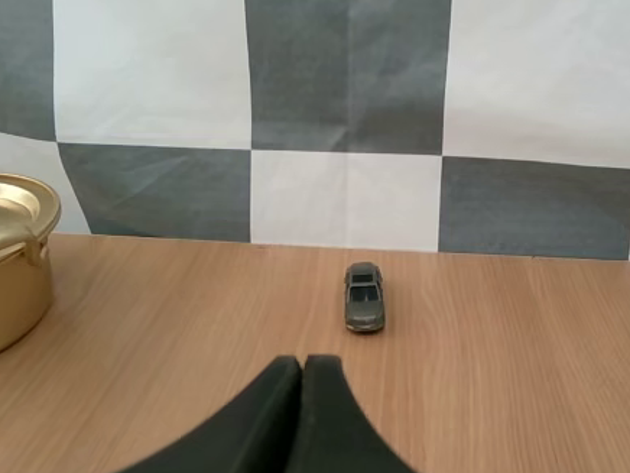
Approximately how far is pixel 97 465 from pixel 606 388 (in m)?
0.28

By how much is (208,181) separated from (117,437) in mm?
231

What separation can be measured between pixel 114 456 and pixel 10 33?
1.166 ft

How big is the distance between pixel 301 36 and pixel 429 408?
288 mm

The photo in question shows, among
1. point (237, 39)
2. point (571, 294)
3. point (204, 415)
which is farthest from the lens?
point (237, 39)

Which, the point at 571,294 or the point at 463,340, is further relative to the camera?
the point at 571,294

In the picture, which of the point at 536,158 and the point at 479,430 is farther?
the point at 536,158

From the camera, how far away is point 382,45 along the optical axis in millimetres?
421

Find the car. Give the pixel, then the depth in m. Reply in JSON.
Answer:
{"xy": [363, 295], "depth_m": 0.377}

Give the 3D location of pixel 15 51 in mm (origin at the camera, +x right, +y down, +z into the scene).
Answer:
(-242, -150, 472)

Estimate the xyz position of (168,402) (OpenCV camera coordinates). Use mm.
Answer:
(-82, 93, 325)

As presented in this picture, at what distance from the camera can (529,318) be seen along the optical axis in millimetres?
378

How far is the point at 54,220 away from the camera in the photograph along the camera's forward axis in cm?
37.2

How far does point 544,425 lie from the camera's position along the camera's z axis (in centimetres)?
29.6

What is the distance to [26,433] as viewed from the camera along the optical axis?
0.31 m

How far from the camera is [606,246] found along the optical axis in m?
0.44

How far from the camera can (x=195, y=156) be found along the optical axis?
0.47 m

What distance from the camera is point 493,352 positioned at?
0.35 m
